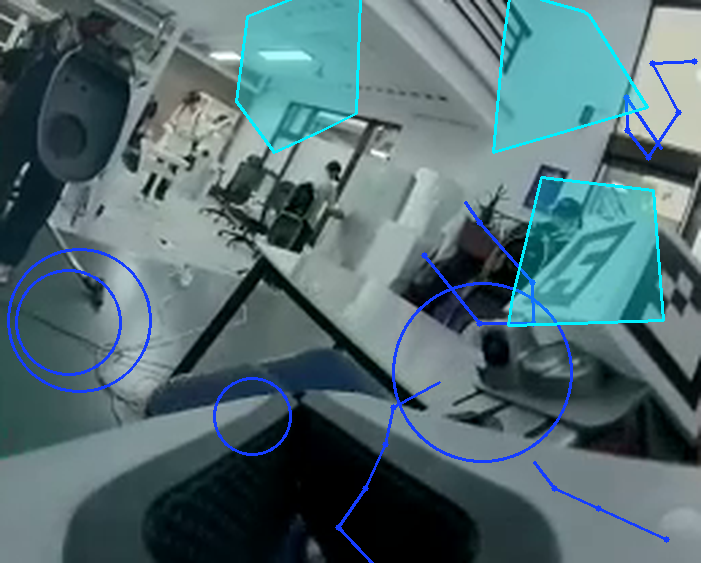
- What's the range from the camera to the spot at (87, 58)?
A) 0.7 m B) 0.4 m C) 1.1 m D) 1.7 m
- C
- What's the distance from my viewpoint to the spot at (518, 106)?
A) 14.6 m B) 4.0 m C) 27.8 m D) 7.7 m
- B
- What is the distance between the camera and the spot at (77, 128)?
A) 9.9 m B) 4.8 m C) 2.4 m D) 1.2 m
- D
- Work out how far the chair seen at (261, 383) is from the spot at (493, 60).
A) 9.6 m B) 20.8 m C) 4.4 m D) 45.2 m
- C
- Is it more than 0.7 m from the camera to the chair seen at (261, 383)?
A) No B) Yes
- A
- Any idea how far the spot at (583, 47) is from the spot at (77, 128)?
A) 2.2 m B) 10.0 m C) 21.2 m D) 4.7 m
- D
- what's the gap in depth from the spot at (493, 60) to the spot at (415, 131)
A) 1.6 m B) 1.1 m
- B
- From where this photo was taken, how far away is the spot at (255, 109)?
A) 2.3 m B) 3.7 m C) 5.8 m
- C
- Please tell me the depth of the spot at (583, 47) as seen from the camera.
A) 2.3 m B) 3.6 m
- B
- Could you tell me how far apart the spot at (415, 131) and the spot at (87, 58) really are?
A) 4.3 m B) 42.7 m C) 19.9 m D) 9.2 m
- A
